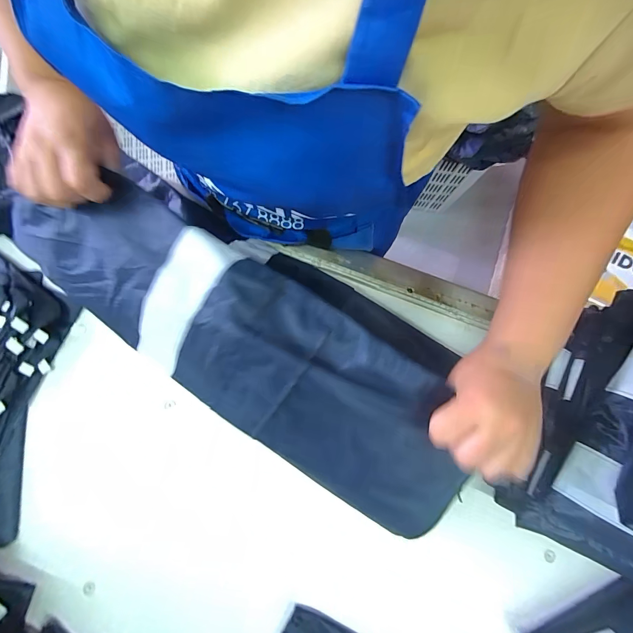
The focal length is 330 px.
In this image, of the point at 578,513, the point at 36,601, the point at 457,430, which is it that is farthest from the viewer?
the point at 36,601

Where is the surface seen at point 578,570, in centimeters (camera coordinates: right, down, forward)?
(30.2, 29.5, 38.5)

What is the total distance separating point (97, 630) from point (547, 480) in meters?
0.51

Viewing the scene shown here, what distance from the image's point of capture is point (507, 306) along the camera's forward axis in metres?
0.29

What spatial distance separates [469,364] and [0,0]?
51.0cm

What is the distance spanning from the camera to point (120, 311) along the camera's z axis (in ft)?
1.09

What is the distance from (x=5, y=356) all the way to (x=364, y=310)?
44.3 cm

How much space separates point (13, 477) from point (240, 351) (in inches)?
14.07

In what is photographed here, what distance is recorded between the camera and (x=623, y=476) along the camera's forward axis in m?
0.29

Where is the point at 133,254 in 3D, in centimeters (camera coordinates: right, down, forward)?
(-17.2, -5.8, 30.4)

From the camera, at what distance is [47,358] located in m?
0.41

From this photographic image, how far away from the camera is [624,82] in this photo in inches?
6.92

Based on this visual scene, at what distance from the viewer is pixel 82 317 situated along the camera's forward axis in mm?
428

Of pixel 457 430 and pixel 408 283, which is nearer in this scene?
pixel 457 430

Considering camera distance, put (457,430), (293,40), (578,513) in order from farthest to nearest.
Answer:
(578,513), (457,430), (293,40)

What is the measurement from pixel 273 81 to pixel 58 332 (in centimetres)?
42.8

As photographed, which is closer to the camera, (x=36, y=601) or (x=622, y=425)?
(x=622, y=425)

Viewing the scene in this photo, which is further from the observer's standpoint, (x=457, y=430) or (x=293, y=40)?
(x=457, y=430)

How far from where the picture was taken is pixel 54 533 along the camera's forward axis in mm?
369

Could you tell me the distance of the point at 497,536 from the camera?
1.392 ft

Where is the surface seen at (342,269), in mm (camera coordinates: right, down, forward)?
(35, -64, 466)

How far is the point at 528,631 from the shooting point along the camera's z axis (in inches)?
14.57

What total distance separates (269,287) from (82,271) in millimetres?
203
